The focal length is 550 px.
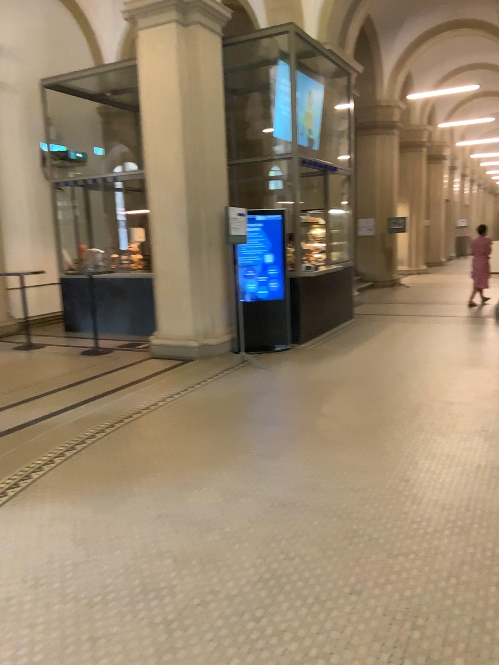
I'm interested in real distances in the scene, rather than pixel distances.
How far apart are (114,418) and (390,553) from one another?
2736mm

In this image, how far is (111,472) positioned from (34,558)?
955 mm

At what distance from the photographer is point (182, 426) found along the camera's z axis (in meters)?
4.41

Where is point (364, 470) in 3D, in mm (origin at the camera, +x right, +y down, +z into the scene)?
(713, 879, 3484)

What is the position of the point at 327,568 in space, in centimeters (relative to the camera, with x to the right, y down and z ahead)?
(34, 107, 247)

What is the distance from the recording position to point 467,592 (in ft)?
7.47

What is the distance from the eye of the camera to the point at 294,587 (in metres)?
2.35

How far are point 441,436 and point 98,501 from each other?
7.81 ft

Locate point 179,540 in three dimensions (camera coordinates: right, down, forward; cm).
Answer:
(-35, 104, 275)

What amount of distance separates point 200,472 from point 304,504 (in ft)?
2.52

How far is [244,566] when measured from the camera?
2.51 m

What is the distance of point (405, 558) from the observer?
2527mm

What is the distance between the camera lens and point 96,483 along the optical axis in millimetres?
3426

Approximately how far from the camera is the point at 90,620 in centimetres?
219

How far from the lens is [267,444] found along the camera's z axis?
397cm

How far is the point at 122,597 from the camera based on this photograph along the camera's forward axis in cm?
233
